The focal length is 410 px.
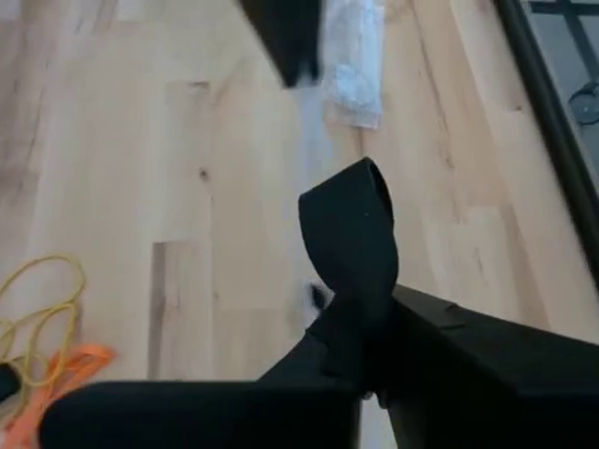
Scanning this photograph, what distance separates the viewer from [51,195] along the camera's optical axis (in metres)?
0.328

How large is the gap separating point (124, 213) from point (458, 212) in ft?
0.906

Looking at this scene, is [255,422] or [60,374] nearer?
[255,422]

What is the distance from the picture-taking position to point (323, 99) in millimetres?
380

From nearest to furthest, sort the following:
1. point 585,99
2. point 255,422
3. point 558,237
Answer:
point 255,422
point 558,237
point 585,99

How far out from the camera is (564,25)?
4.869 feet

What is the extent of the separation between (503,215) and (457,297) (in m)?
0.091

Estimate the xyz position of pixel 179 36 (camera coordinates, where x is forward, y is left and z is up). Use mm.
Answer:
(399, 116, 182)

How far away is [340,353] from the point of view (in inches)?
2.60

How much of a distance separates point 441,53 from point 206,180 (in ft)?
0.909

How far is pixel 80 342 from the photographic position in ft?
0.937

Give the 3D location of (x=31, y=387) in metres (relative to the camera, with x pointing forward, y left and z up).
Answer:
(0.271, 0.174, -0.106)

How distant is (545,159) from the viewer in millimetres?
371

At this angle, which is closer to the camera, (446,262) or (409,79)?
(446,262)

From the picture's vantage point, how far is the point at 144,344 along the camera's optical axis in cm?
28.8

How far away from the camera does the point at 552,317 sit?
312 mm

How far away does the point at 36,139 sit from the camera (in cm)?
34.6

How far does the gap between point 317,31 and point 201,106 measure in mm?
266

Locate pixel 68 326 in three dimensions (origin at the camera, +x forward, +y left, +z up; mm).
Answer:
(290, 161, -71)

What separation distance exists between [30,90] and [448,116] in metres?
0.379

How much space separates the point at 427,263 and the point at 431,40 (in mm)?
250

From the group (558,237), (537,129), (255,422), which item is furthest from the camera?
(537,129)

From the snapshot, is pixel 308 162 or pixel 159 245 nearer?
pixel 159 245
